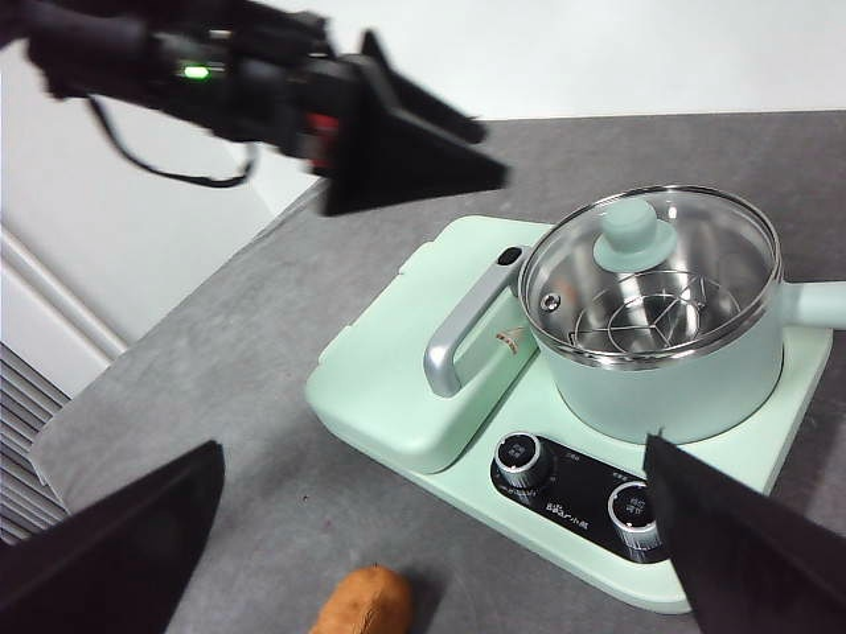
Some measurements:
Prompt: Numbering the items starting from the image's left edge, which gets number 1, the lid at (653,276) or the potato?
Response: the potato

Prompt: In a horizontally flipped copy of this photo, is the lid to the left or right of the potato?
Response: left

